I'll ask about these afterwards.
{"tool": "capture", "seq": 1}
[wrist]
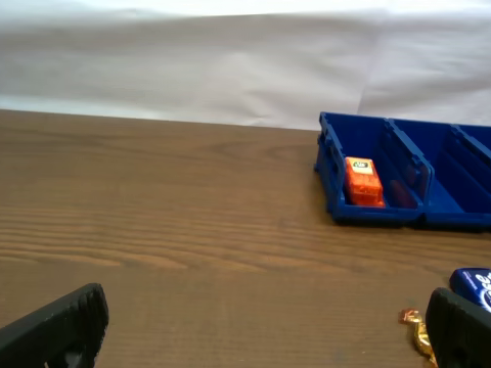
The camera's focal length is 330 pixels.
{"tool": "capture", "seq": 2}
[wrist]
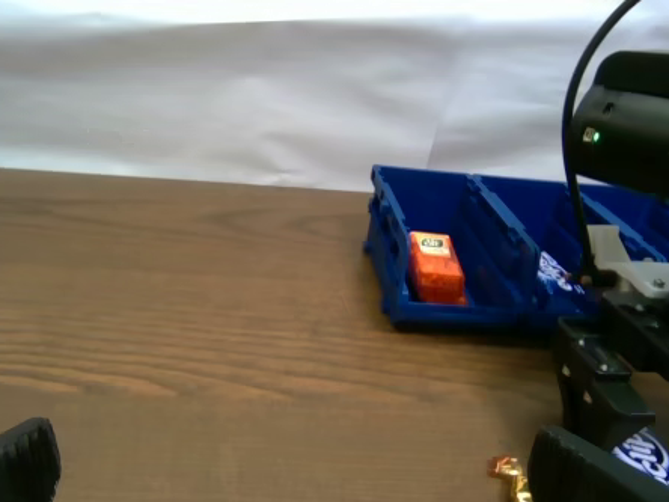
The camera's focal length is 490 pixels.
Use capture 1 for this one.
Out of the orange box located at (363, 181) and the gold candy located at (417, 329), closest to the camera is the gold candy.
